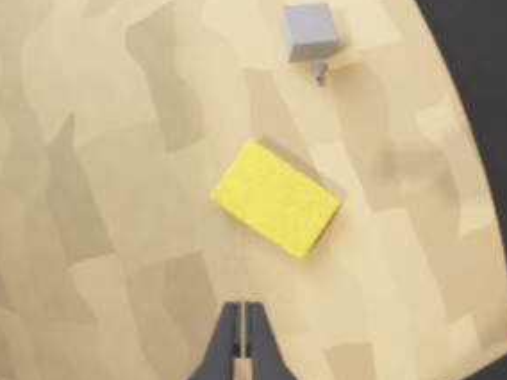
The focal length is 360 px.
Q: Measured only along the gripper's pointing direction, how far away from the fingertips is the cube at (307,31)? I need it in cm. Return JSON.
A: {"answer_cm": 22.6}
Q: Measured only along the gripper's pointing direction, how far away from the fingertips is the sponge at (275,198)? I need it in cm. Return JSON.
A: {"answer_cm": 20.0}
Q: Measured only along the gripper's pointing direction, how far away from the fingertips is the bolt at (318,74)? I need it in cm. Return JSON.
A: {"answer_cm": 25.1}
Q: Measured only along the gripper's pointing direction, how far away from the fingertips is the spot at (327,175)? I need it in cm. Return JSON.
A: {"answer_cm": 23.0}
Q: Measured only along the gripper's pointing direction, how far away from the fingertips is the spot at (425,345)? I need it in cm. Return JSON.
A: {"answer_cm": 17.3}
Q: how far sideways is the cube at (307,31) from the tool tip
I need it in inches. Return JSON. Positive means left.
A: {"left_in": -2.4}
